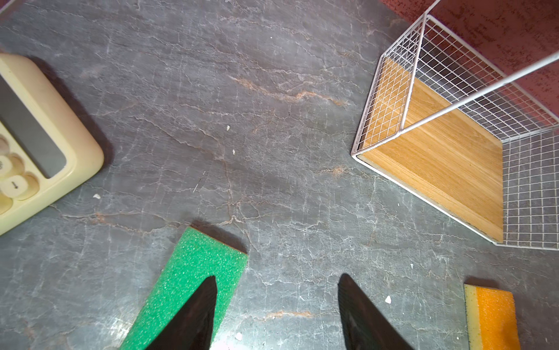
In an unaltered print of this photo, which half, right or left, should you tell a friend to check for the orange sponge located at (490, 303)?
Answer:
Right.
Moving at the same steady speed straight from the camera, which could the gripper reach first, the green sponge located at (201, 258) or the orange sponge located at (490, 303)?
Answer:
The green sponge.
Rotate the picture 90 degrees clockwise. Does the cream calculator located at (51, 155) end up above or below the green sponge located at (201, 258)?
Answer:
Above.
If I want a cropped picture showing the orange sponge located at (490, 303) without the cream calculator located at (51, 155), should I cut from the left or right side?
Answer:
Left.
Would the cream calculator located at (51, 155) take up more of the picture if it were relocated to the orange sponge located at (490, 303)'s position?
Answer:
No.
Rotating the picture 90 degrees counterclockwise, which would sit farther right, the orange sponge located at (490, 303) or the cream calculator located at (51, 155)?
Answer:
The orange sponge.
